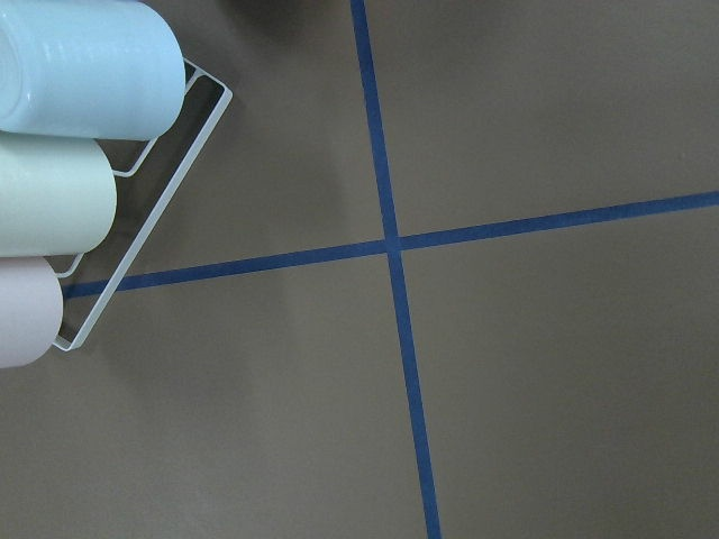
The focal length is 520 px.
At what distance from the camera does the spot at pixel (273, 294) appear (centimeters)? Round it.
39
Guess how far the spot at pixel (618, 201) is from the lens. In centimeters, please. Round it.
37
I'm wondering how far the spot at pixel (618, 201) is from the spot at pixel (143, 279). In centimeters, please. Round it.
35
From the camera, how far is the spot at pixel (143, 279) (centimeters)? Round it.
39
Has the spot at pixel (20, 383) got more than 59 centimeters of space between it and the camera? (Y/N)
N
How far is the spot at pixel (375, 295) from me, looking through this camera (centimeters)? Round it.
38
